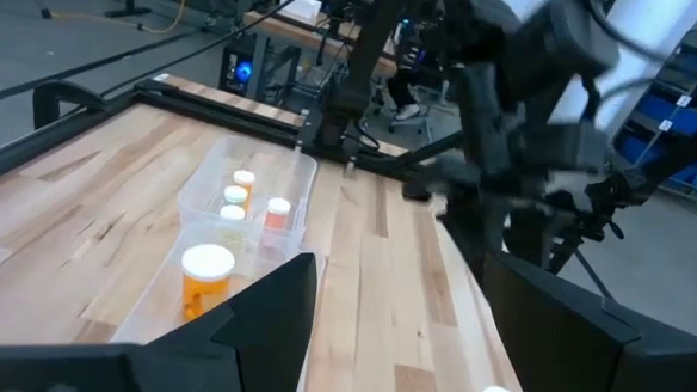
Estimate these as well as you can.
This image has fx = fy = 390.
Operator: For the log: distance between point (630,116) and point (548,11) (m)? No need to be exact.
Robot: approx. 5.73 m
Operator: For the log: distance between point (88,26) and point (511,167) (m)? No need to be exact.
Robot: approx. 4.30 m
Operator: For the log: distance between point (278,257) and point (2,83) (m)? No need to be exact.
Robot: approx. 2.81 m
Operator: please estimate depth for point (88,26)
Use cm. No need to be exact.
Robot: approx. 352 cm
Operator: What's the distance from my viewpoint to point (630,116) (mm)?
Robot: approx. 4773 mm
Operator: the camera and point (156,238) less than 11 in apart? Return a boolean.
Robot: false
